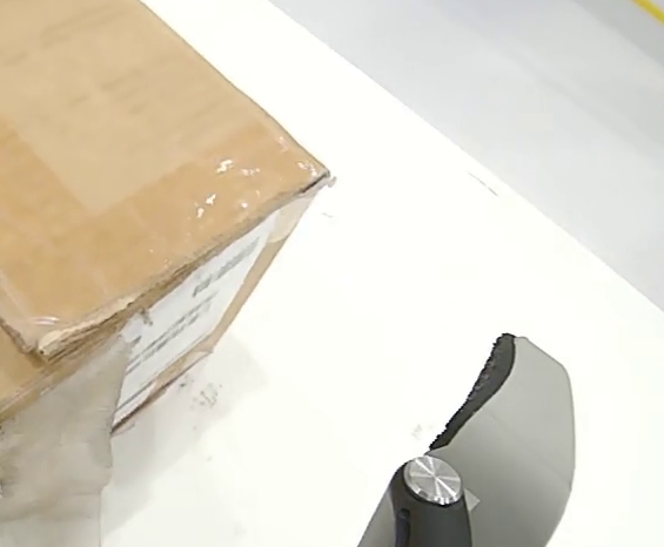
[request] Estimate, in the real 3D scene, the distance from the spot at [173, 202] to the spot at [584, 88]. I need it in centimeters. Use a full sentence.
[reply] The spot at [173, 202] and the spot at [584, 88] are 201.6 centimeters apart.
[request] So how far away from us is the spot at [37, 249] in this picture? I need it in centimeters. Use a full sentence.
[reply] The distance from the camera to the spot at [37, 249] is 15.1 centimeters.
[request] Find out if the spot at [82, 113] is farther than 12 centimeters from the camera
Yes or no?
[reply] yes
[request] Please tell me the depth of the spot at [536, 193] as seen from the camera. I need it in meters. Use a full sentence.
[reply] The spot at [536, 193] sits 1.634 meters from the camera.
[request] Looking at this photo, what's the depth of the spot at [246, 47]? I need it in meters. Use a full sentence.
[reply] The spot at [246, 47] appears at a camera distance of 0.460 meters.
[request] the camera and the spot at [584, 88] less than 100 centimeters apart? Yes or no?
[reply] no
